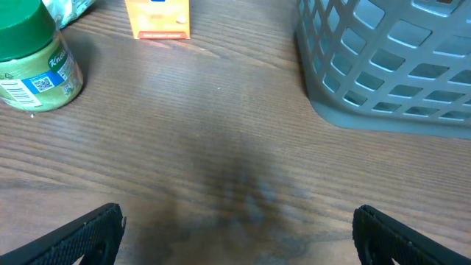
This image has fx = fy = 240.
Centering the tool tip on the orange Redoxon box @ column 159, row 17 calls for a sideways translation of 89 mm to the left.
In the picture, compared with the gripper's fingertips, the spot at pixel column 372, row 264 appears lower.
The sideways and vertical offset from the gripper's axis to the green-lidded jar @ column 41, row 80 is 159 mm to the left and 26 mm up.
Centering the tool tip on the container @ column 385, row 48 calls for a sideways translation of 108 mm to the right.
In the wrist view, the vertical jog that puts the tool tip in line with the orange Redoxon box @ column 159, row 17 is 71 mm up.
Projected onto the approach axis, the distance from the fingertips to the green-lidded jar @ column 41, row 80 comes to 120 mm.
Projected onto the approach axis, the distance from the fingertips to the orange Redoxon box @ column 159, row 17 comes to 230 mm.
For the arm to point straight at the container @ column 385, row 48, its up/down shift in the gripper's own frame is 52 mm up.
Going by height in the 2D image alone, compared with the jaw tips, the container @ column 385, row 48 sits higher.
